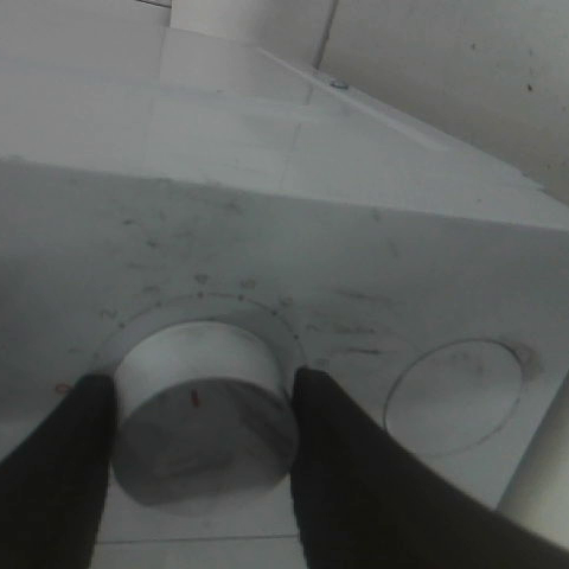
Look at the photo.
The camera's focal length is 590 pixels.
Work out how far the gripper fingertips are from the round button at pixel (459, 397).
about 0.065 meters
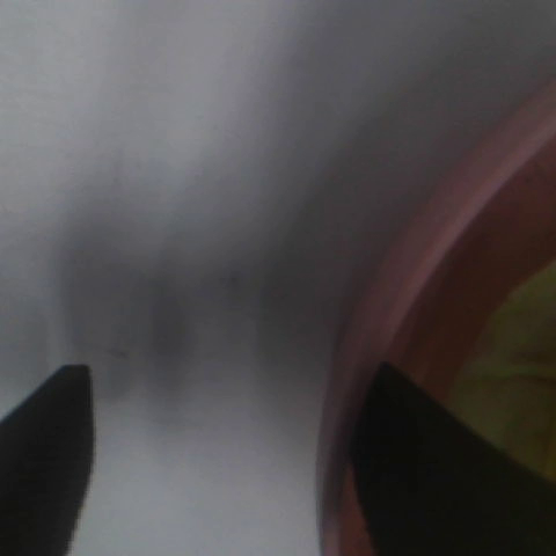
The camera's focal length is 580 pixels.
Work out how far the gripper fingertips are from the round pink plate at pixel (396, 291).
about 0.043 meters
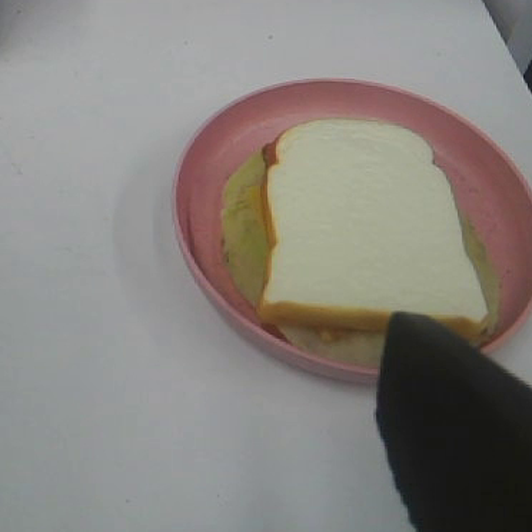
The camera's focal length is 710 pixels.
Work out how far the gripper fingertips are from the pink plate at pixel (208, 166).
about 0.326 meters
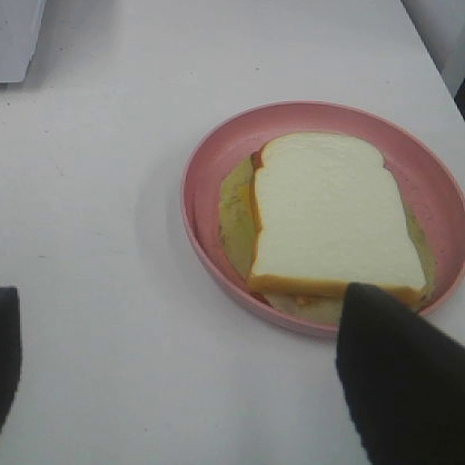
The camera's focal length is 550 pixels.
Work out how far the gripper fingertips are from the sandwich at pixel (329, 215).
about 0.271 meters
